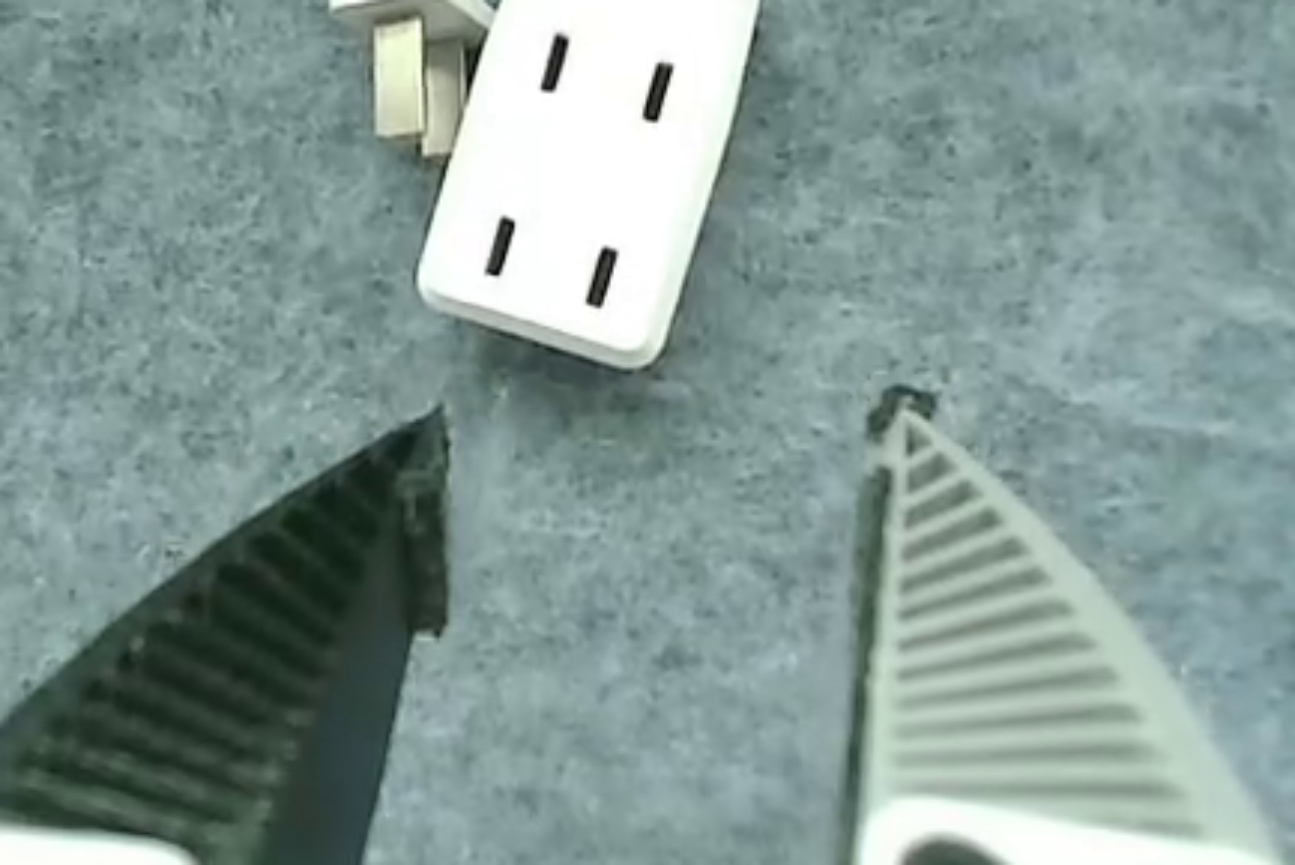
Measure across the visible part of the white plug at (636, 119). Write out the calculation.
True size ≈ 2.9 cm
Opposite edges: (475, 72), (725, 145)
Size in the image = √((725 − 475)² + (145 − 72)²) = 260 px
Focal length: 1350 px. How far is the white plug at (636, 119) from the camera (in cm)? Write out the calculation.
Distance = focal length × true size ÷ size in the image = 1350 × 2.9 ÷ 260 = 15.1 cm
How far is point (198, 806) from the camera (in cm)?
8.1
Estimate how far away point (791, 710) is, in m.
0.168
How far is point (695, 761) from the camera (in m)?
0.170
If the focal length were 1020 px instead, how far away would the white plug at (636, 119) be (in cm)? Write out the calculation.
Distance = focal length × true size ÷ size in the image = 1020 × 2.9 ÷ 260 = 11.4 cm
